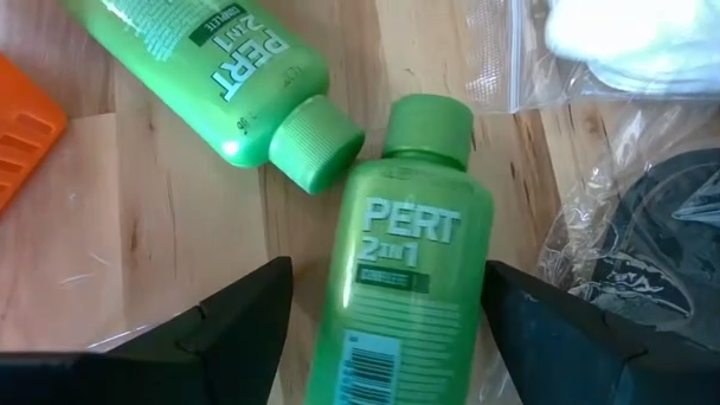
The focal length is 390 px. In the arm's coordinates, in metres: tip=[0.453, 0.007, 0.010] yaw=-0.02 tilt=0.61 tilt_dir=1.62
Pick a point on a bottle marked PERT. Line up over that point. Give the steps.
Bottle marked PERT: pixel (406, 284)
Spot straight below the gripper: (390, 283)
Gap right in the picture ≈ 0.003 m
Gap up in the picture ≈ -0.003 m
Picture right, in the arm's axes = (cos(yaw), sin(yaw)) = (cos(-0.02), sin(-0.02)) = (1.000, -0.020)
Picture up, in the arm's axes = (-sin(yaw), cos(yaw)) = (0.020, 1.000)
Move = gap right × picture right + gap up × picture up = 0.003 × (1.000, -0.020) + (-0.003) × (0.020, 1.000) = (0.003, -0.003) m
Target = tip + move = (0.453, 0.007) + (0.003, -0.003) = (0.456, 0.004) m
Length of the move = √(0.003² + (-0.003)²) = 0.004 m
Lined up before the move (within 0.02 m)? 0.004 < 0.02, so yes
